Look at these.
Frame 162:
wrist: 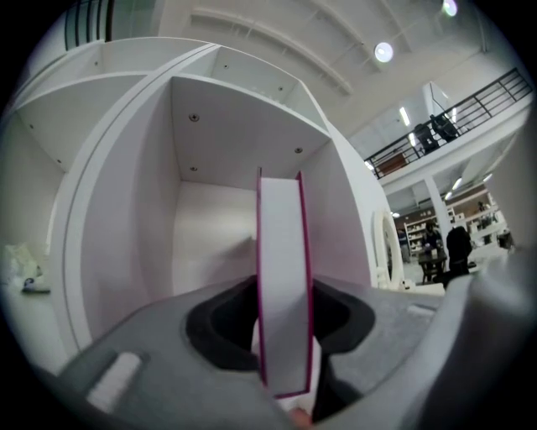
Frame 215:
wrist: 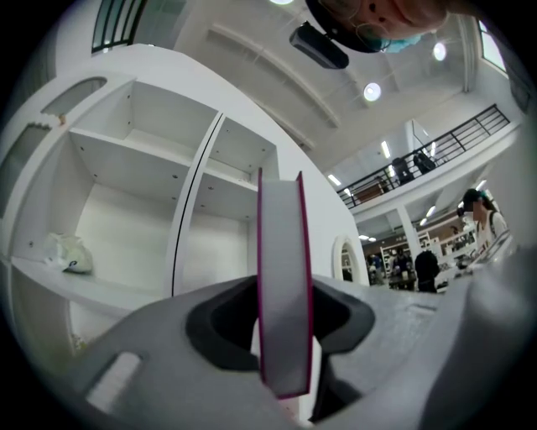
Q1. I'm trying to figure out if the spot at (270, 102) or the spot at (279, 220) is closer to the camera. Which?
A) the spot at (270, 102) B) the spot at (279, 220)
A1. B

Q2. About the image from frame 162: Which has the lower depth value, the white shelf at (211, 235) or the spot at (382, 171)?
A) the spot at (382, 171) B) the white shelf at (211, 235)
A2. B

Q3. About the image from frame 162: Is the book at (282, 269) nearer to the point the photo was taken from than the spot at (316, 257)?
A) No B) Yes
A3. B

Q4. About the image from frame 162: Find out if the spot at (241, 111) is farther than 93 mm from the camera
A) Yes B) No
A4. A

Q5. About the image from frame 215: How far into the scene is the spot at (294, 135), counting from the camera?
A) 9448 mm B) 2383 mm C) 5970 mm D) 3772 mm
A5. D

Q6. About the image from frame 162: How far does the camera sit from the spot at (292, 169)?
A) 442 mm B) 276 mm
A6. B

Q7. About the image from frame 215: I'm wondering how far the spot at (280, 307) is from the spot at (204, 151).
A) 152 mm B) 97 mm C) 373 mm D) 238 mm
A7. C

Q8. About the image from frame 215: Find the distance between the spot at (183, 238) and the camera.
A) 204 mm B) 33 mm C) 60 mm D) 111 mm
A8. A

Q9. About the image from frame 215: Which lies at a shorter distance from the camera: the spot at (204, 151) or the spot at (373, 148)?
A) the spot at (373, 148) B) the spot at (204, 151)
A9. B

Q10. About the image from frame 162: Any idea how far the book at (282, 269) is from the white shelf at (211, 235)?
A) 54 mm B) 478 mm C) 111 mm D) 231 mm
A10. D

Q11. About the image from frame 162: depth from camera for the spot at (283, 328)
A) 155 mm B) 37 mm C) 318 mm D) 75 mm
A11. D

